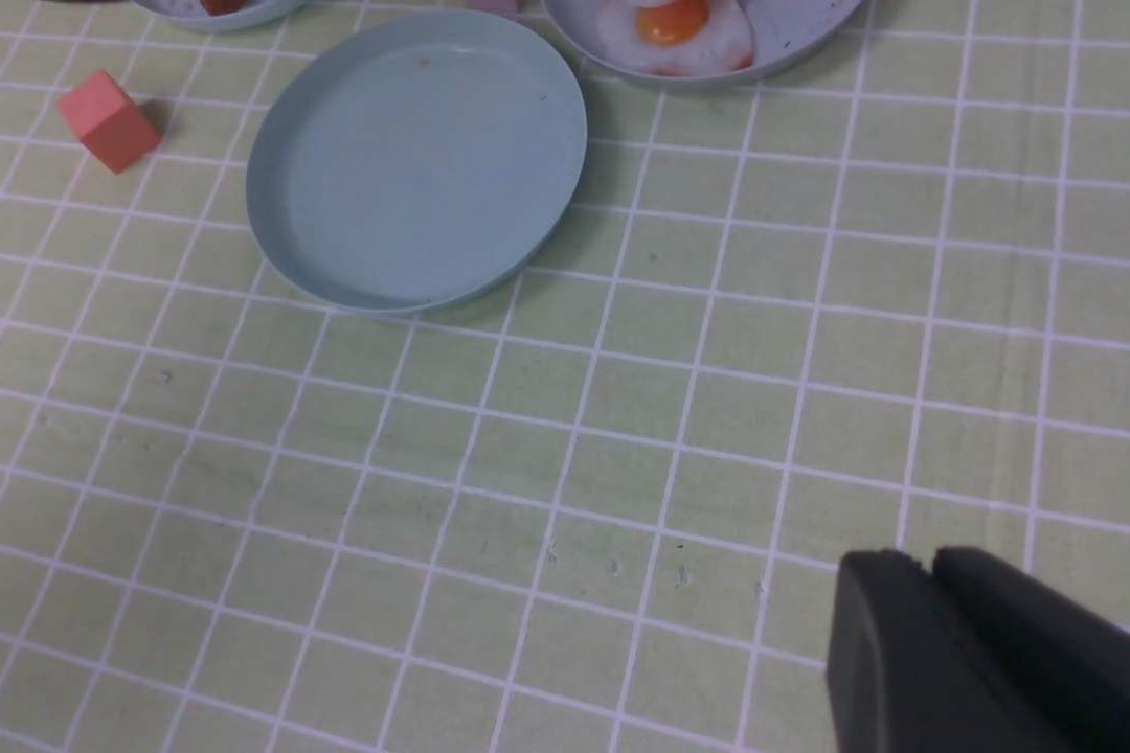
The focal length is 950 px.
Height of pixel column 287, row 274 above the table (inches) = 0.6
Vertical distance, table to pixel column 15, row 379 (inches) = 0.0
